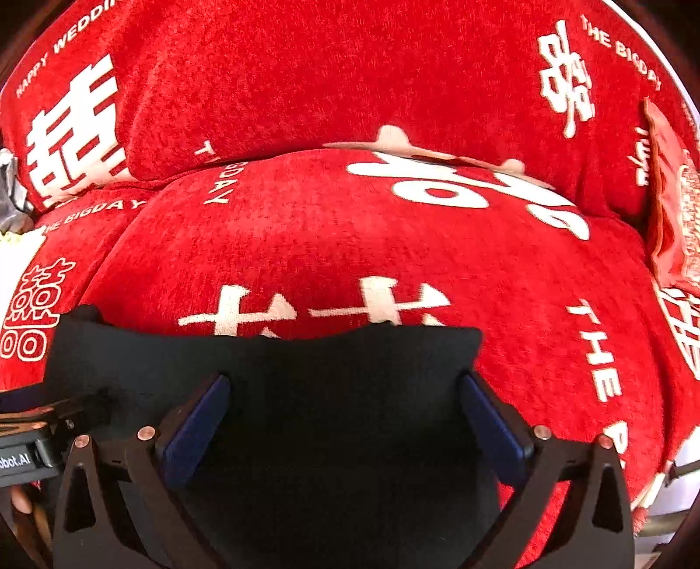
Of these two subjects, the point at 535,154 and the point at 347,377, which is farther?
the point at 535,154

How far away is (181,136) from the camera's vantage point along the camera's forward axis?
0.933 feet

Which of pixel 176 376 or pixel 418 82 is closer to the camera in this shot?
pixel 176 376

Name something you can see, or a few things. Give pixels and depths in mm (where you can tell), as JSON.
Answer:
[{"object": "red pillow", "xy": [674, 210]}, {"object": "pants", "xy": [328, 372], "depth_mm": 131}]

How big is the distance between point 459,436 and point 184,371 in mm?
154

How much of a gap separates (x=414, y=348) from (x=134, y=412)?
0.174 m

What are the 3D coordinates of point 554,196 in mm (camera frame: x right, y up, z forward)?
(332, 164, 300)

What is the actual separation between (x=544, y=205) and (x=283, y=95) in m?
0.372

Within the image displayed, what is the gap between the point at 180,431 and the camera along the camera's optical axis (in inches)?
2.83

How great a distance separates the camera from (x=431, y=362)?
0.130 metres

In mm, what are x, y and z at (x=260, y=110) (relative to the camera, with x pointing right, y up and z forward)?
(-105, 243, 269)

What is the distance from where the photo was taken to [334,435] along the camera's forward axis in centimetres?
12.1

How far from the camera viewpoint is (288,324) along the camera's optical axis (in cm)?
18.0

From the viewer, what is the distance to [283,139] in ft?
0.994

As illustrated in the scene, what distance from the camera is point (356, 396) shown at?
12.7 cm

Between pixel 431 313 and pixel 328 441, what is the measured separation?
0.369ft

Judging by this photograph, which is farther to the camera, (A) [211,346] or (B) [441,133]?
(B) [441,133]

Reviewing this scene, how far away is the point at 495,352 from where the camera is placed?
0.541 feet
